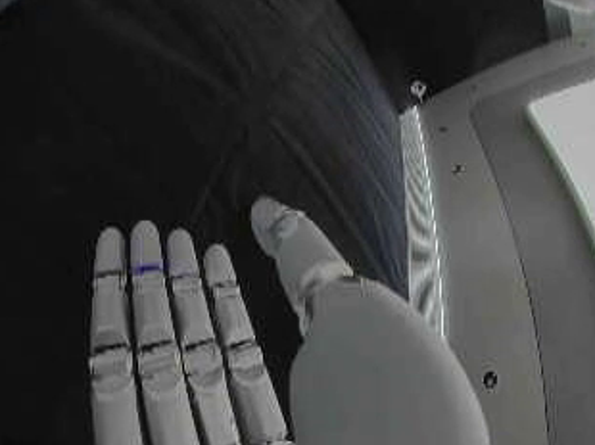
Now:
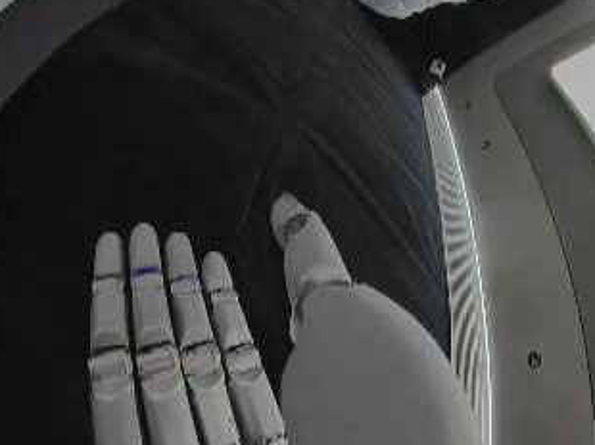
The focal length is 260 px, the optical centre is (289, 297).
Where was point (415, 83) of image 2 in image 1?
[394, 100]
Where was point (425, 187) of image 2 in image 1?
[394, 203]
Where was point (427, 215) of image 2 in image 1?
[393, 232]
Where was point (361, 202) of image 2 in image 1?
[327, 208]
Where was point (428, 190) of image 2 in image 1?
[397, 207]
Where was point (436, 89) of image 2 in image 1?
[415, 109]
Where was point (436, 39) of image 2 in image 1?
[421, 59]
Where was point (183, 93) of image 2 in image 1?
[153, 70]
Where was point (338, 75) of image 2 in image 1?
[317, 80]
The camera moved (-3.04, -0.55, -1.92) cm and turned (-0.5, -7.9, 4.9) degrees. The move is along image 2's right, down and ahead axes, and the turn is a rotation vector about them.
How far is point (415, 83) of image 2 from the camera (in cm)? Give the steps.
Match in image 1: (394, 100)
Lens distortion: too large to triangulate
Estimated depth ≈ 261.4 cm
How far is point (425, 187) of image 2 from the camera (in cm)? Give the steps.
Match in image 1: (394, 203)
Lens distortion: too large to triangulate
Estimated depth ≈ 182.5 cm
